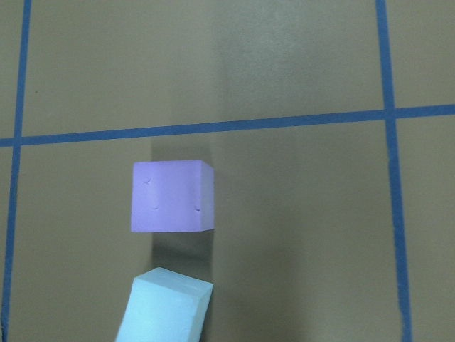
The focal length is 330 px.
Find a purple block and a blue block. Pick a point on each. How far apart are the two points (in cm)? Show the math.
Purple block: pixel (172, 196), depth: about 27.7 cm
Blue block: pixel (165, 306), depth: about 26.5 cm
Difference across the image: about 8.8 cm
Depth difference = 27.7 - 26.5 = 1.2 cm
Straight-line distance = sqrt(difference across the image^2 + depth difference^2) = sqrt(8.8^2 + 1.2^2) = 8.9 cm
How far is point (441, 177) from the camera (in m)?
0.30
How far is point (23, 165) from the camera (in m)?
0.37
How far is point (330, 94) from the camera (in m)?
0.33
